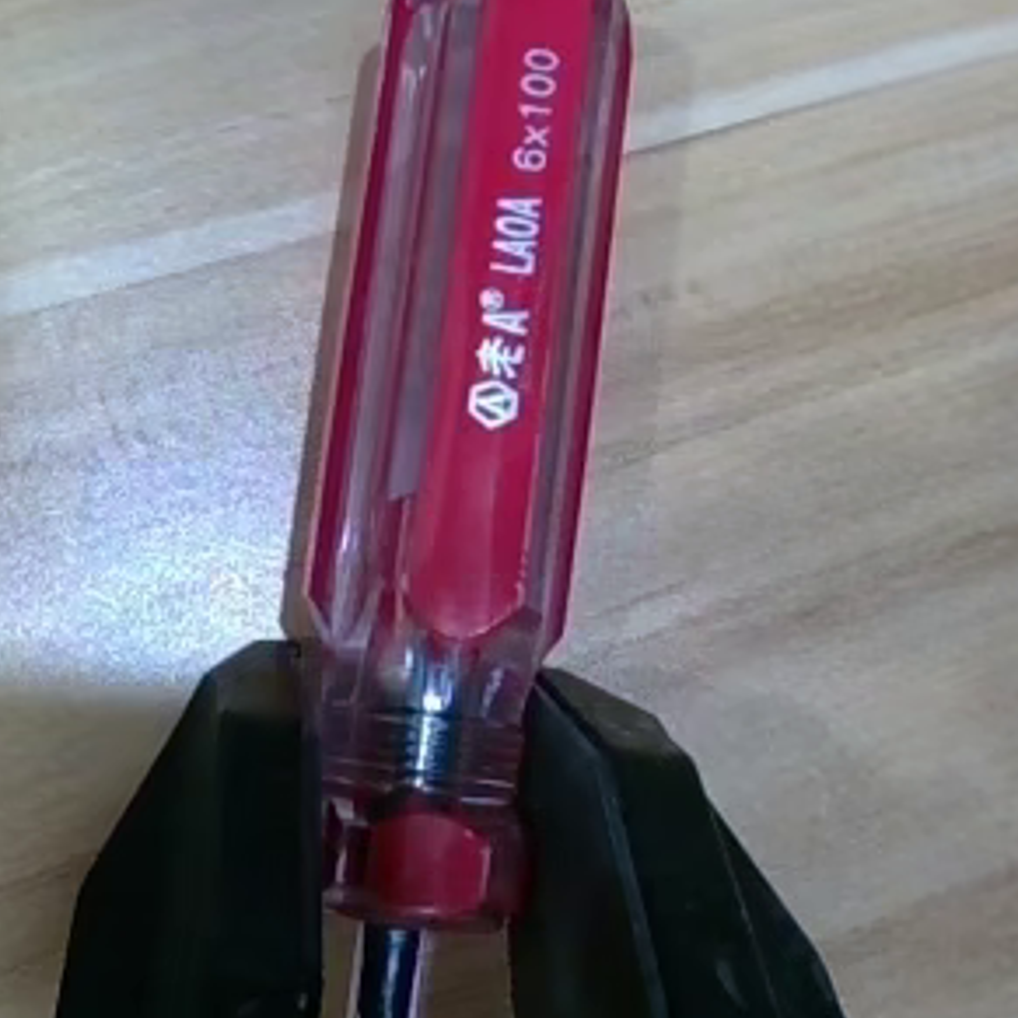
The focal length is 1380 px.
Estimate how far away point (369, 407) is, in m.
0.110
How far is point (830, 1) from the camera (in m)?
0.135
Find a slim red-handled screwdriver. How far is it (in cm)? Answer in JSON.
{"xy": [463, 316], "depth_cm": 10.7}
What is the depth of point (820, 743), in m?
0.135
